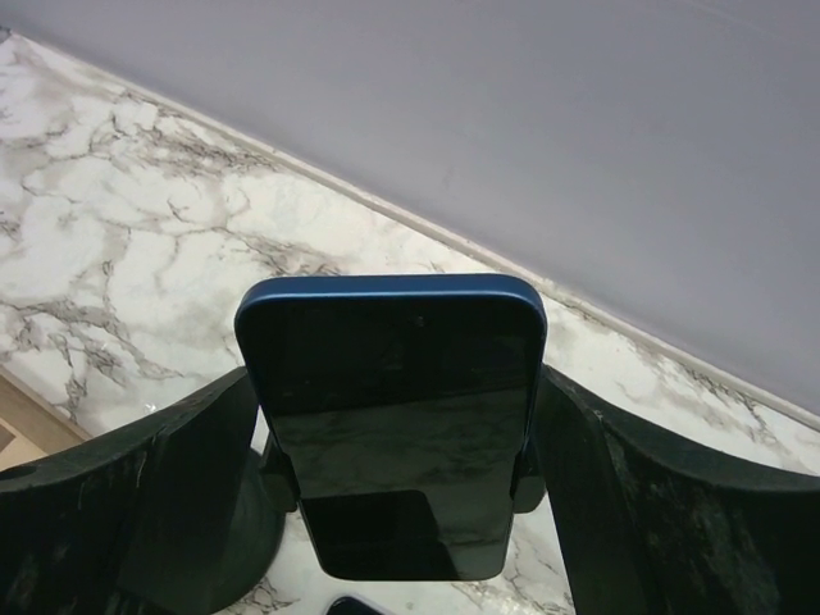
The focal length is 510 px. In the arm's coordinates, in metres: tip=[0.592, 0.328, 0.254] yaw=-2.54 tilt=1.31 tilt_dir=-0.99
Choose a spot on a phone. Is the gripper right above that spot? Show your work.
Phone: at (393, 381)
Spot straight below the gripper: (392, 376)
Offset right in the image ≈ 0.000 m
Offset up in the image ≈ -0.009 m
Image right, in the arm's axes = (cos(yaw), sin(yaw)) = (cos(-2.54), sin(-2.54)) = (-0.824, -0.566)
Image up, in the arm's axes = (-sin(yaw), cos(yaw)) = (0.566, -0.824)
Move = offset right × image right + offset up × image up = 0.000 × (-0.824, -0.566) + (-0.009) × (0.566, -0.824) = (-0.005, 0.007) m
New position = tip + move = (0.592, 0.328) + (-0.005, 0.007) = (0.587, 0.335) m
Length of the move = √((-0.005)² + 0.007²) = 0.009 m
Lined up (within 0.02 m)? 0.009 < 0.02, so yes
